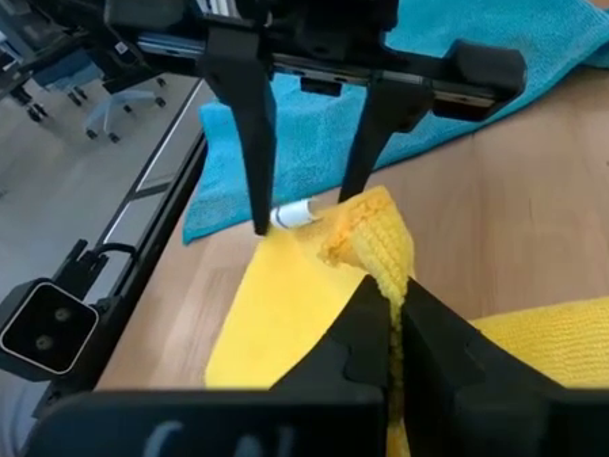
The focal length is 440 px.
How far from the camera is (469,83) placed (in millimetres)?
194

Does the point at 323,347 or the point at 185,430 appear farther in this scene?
the point at 323,347

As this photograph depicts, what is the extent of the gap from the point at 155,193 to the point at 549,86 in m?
2.301

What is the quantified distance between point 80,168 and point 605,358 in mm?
3446

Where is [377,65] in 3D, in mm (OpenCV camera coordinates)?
(34, -75, 198)

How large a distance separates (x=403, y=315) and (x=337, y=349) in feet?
0.070

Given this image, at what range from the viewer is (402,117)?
0.199 meters

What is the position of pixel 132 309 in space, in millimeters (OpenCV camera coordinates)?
(-117, 56, 317)

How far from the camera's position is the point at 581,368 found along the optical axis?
5.69 inches

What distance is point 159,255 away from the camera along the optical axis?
34.6cm

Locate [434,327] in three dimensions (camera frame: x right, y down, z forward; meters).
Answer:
(0.023, 0.017, 0.074)

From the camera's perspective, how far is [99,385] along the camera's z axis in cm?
27.8

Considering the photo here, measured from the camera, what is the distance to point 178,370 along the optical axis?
253mm

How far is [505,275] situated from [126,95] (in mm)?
3682

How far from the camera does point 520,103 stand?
0.791 feet

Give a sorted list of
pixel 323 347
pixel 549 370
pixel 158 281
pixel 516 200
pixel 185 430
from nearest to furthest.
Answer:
1. pixel 185 430
2. pixel 323 347
3. pixel 549 370
4. pixel 516 200
5. pixel 158 281

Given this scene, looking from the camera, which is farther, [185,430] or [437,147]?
[437,147]

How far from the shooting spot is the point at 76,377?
0.278 meters

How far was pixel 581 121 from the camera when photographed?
216 millimetres

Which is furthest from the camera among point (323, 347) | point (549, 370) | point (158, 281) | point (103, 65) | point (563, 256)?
point (103, 65)

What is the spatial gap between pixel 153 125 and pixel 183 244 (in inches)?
114.89

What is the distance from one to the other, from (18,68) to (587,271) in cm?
402.2
